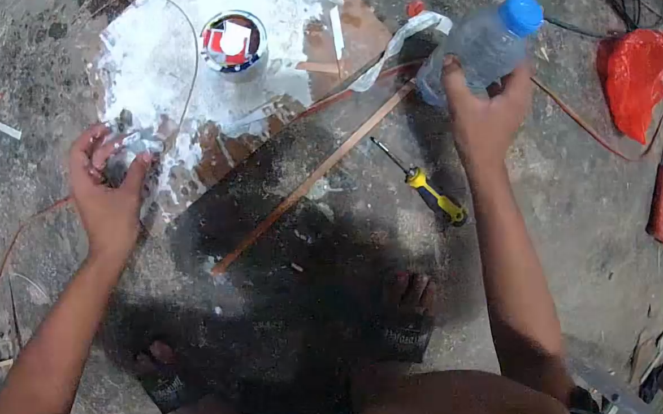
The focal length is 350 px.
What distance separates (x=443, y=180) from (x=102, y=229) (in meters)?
0.430

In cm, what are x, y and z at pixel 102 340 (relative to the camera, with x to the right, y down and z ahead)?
(-36.7, 22.5, 44.7)

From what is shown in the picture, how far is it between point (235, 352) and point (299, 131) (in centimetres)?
33.5

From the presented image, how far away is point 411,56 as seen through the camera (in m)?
0.428

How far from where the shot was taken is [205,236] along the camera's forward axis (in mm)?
443

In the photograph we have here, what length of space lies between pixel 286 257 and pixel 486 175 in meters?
0.275

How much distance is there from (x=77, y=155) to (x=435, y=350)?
0.597m

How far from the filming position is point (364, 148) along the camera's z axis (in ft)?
1.474

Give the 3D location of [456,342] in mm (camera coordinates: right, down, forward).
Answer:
(224, 236, 551)

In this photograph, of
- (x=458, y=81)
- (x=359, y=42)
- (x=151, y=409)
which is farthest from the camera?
(x=151, y=409)

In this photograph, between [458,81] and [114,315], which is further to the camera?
[114,315]

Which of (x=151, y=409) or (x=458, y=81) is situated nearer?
(x=458, y=81)

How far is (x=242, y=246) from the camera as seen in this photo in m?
0.453

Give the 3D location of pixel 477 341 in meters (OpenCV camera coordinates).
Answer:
(0.269, 0.243, 0.557)

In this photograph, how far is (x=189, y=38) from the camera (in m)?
0.380

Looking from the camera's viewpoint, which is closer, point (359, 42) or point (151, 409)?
point (359, 42)

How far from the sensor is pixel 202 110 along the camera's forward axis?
1.310 ft

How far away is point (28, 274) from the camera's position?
0.408m

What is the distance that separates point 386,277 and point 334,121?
0.223m

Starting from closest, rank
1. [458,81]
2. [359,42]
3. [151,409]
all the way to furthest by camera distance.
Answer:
[458,81] → [359,42] → [151,409]

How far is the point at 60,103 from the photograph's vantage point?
0.372 metres

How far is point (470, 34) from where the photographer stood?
0.256 m

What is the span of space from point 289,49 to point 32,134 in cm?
40.8
